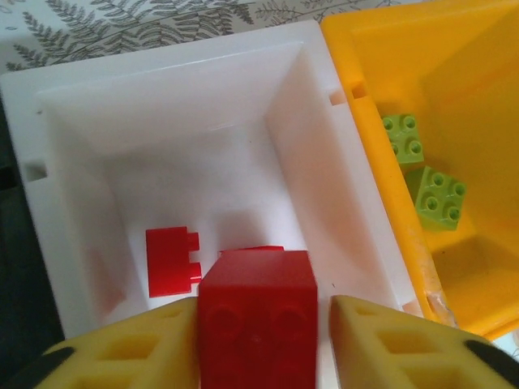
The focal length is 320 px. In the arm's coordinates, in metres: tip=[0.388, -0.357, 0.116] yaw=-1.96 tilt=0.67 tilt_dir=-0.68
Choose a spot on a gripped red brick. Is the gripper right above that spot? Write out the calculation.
Gripped red brick: at (258, 320)
Going straight down, the gripper lands at: (268, 310)
Gap right in the picture ≈ -0.007 m
Gap up in the picture ≈ 0.001 m
Picture right, in the arm's axes = (cos(yaw), sin(yaw)) = (cos(-1.96), sin(-1.96)) = (-0.379, -0.925)
Picture up, in the arm's axes = (-sin(yaw), cos(yaw)) = (0.925, -0.379)
Move = gap right × picture right + gap up × picture up = -0.007 × (-0.379, -0.925) + 0.001 × (0.925, -0.379) = (0.004, 0.006) m
Goal = tip + move = (0.388, -0.357) + (0.004, 0.006) = (0.392, -0.351) m
Length of the move = √(0.004² + 0.006²) = 0.007 m
Lined up (within 0.02 m)? 0.007 < 0.02, so yes
